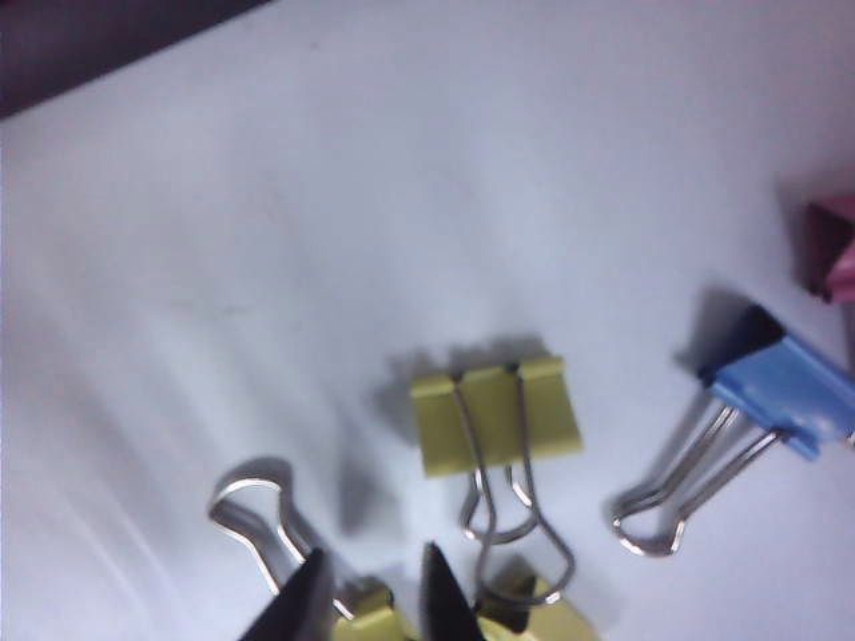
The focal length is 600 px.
Prompt: Align with the blue clip at pixel (788,395): left or right?
Response: right

Prompt: Measured only along the gripper's pointing direction, how far away from the fingertips is the blue clip at pixel (788,395)?
Response: about 0.6in

Prompt: So how far away from us is the pale-yellow clip at pixel (369,617) in this picture?
Response: about 4.3in

Prompt: Sideways and up-down adjustment to point the claw at the pale-yellow clip at pixel (369,617)?
Response: left: 0.1in, down: 0.8in

Prompt: What is the vertical displacement of the blue clip at pixel (788,395) from the gripper axis in the tool frame?
Response: up: 0.9in

